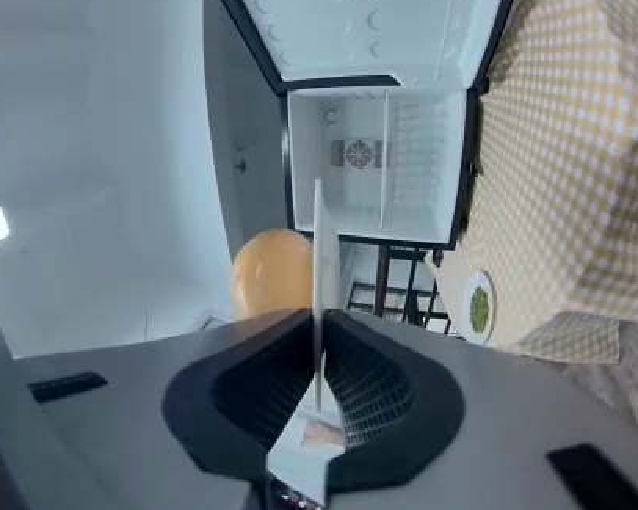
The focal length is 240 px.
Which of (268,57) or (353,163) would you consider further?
(353,163)

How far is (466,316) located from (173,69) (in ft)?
7.140

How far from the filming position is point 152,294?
223.9 centimetres

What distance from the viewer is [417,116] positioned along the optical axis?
59.8 centimetres

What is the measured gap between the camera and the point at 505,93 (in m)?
0.293

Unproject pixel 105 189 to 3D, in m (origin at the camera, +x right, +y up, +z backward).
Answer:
(-2.177, 0.545, -1.862)

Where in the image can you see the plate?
(319, 250)

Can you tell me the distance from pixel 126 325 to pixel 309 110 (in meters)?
2.478

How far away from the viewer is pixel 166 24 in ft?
3.410

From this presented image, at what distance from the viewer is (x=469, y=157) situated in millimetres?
456

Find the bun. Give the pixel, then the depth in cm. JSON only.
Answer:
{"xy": [270, 269], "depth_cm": 13.4}

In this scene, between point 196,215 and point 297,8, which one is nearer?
point 297,8

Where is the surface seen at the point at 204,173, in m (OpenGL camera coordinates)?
(-0.871, 0.583, -1.601)

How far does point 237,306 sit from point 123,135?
8.567ft

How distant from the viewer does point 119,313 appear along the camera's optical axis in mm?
1988

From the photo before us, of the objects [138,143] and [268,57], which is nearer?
[268,57]

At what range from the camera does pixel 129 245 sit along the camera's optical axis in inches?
90.32

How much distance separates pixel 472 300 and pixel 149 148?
2.401 meters

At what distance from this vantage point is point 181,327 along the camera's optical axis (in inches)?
77.45
